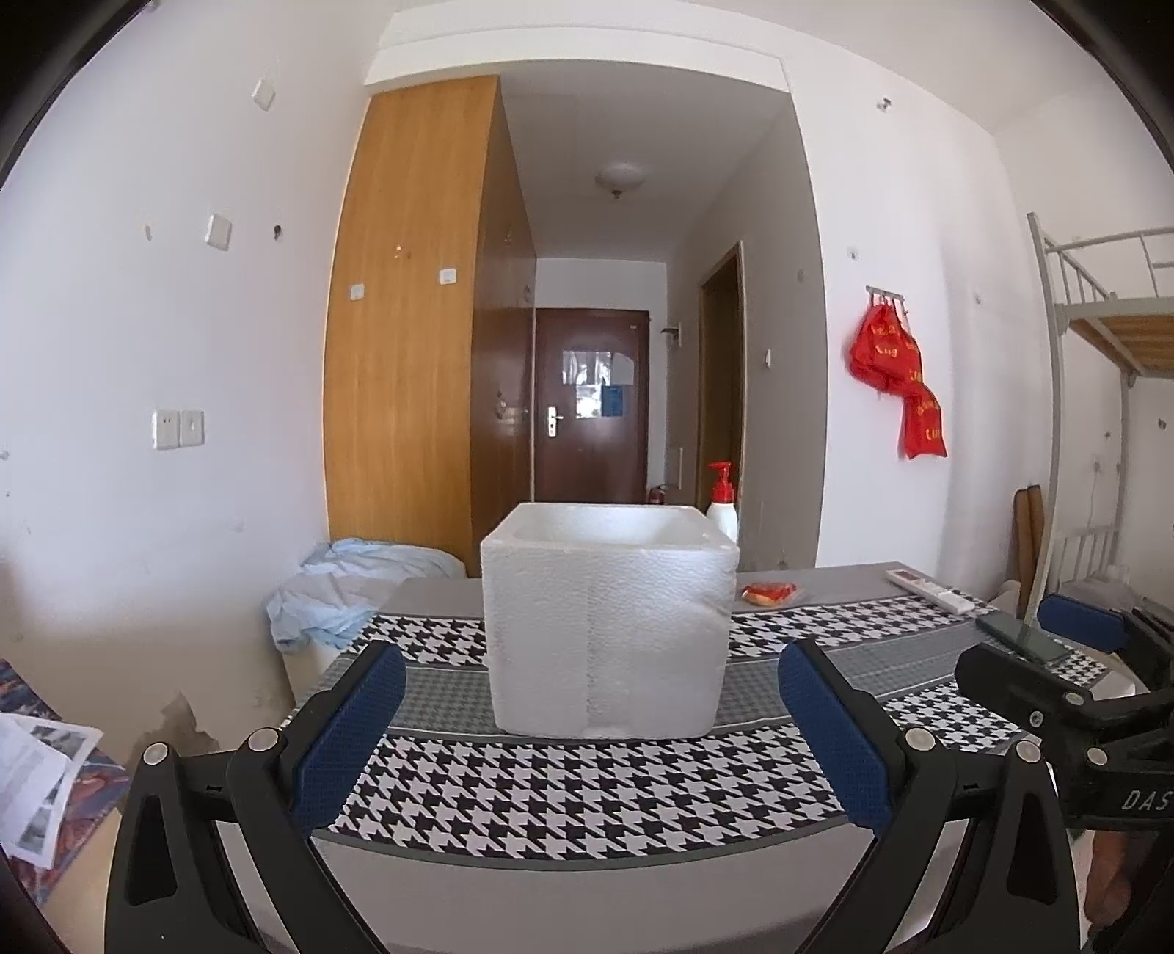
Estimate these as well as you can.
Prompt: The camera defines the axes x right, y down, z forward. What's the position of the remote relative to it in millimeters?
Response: (533, 118, 608)

